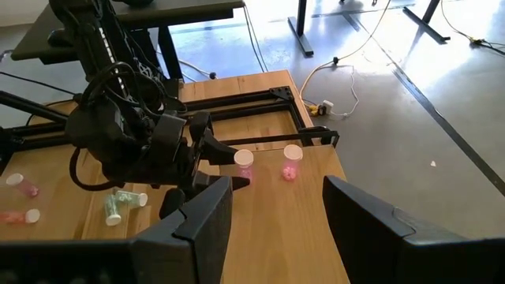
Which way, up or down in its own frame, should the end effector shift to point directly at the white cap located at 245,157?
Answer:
down
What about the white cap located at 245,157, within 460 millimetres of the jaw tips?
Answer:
yes
